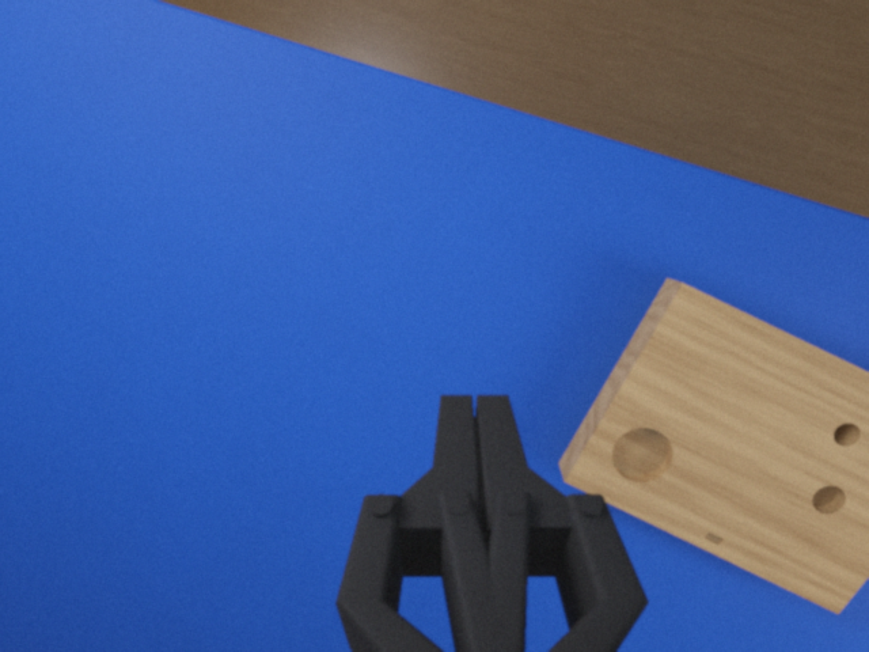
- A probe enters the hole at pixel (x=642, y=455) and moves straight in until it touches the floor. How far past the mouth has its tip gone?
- Approx. 0.01 m.
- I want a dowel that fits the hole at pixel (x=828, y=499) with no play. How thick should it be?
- Approx. 0.02 m.
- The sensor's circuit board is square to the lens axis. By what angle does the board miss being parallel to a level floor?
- Approx. 13°.
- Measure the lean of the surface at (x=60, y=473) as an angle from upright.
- Approx. 90°.
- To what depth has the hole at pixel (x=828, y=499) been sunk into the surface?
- Approx. 0.01 m.
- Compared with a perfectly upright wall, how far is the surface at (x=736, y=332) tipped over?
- Approx. 90°.
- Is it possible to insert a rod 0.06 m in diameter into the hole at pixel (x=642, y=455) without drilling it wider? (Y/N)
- N.
